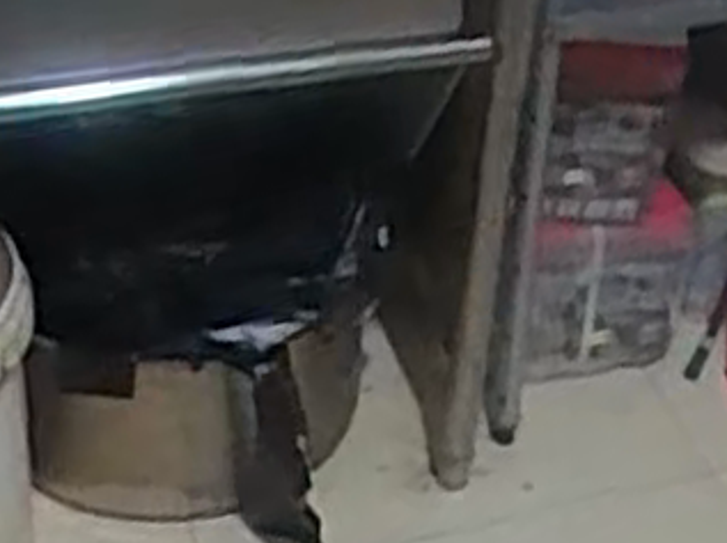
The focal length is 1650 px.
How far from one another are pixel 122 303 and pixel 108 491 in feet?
0.785

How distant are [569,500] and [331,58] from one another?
59.7cm

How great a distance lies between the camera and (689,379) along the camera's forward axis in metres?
1.919

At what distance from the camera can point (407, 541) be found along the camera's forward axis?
68.75 inches

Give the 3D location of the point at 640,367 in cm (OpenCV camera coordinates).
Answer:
(32.8, 11.4, 193.4)

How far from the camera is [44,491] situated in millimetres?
1745

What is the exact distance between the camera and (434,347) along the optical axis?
1.658m

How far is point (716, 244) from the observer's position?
1.873 m

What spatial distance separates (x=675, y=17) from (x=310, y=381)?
590 millimetres

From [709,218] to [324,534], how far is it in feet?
1.827

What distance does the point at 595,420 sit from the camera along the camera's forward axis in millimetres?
1844

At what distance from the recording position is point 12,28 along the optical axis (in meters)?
1.319

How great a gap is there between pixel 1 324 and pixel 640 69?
68.3 cm

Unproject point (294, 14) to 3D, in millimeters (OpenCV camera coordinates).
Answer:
(-57, -216, 1390)

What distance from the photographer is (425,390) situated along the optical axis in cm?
169.3

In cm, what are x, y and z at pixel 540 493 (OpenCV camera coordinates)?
(19.1, 24.1, 177.9)

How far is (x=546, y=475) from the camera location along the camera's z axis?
5.861ft

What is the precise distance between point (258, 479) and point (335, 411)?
20.7 centimetres
